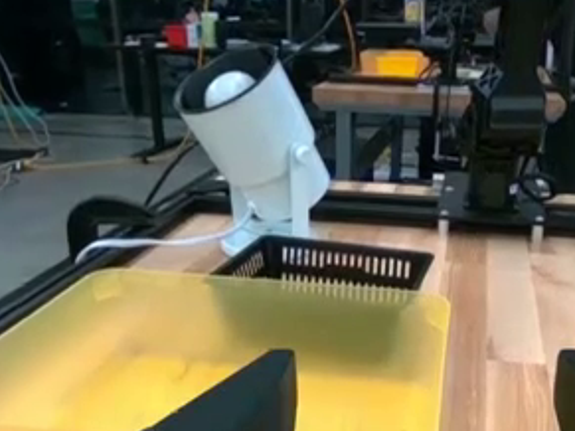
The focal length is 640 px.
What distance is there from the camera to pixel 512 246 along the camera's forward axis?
2.278 ft

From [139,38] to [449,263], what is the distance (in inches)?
166.85

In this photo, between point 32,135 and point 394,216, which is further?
point 32,135

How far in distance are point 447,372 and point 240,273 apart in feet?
0.658

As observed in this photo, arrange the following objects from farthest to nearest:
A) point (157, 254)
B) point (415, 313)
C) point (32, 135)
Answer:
1. point (32, 135)
2. point (157, 254)
3. point (415, 313)

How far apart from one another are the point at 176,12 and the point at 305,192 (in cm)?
406.2

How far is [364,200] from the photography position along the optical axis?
2.776ft

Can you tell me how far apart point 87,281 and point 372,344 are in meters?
0.204

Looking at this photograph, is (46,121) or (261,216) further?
(46,121)

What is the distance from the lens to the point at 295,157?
0.637 metres

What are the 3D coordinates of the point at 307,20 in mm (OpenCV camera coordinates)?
(119, -1031, 3521)

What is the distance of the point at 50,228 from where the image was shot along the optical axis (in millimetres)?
3882

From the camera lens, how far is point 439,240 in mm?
722

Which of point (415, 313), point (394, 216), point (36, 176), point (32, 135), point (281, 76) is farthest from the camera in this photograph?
point (32, 135)

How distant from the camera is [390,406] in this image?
40.7 cm

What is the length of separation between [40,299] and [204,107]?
0.234m

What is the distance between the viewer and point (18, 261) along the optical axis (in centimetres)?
337.0

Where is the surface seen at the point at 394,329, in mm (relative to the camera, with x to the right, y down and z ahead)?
(73, 78, 430)

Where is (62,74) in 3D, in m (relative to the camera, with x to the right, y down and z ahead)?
(-1.640, -1.032, 5.092)

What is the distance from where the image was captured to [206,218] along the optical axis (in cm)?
82.3

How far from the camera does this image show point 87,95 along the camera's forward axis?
5.153 metres

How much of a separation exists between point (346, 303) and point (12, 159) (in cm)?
500.1

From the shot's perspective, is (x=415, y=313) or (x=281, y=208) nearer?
(x=415, y=313)
